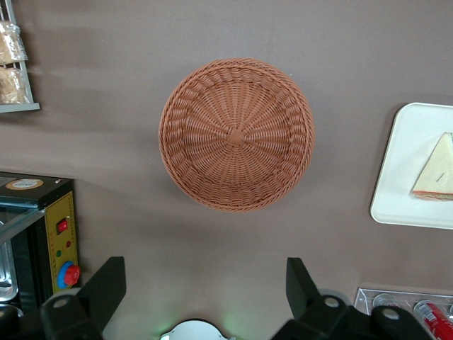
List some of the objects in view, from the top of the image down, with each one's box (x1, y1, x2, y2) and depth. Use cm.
- brown wicker basket: [159, 59, 314, 211]; 55.7 cm
- white square plate: [371, 103, 453, 229]; 55.7 cm
- cake slice: [412, 132, 453, 200]; 59.1 cm
- black yellow toaster oven: [0, 172, 80, 313]; 52.0 cm
- red soda can: [413, 300, 453, 340]; 63.4 cm

